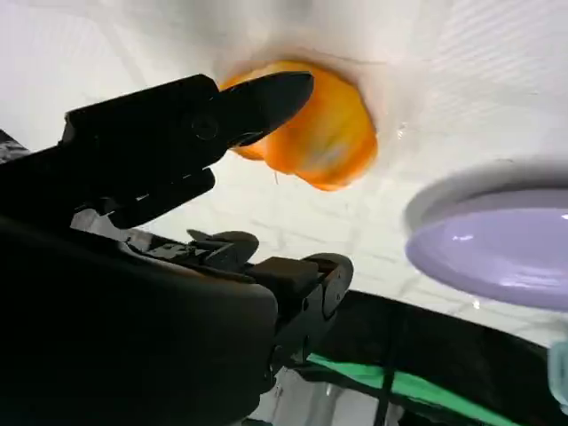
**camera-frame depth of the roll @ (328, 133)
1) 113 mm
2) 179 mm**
2

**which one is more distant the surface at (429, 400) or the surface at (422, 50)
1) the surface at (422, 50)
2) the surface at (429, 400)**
2

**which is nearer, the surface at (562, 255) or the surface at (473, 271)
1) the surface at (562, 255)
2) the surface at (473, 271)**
1

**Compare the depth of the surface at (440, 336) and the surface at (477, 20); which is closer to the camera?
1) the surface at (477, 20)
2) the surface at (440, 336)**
1

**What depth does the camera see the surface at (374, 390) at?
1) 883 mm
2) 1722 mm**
1

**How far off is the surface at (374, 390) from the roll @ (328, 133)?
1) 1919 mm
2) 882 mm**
2

